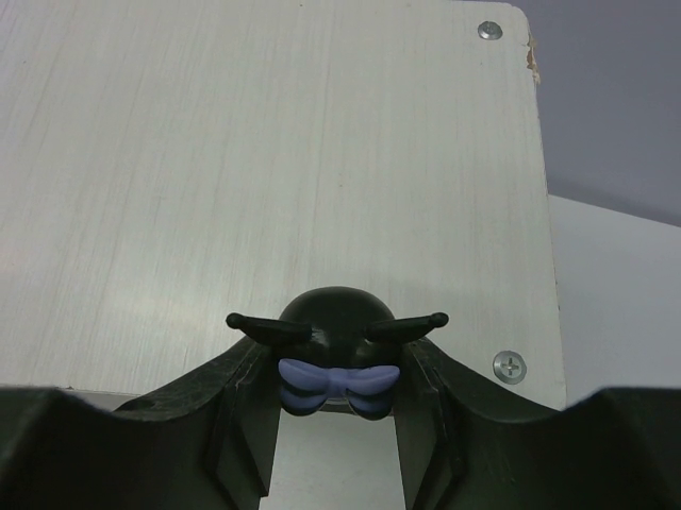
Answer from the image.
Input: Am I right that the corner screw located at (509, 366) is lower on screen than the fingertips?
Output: Yes
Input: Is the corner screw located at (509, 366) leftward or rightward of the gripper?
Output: Right
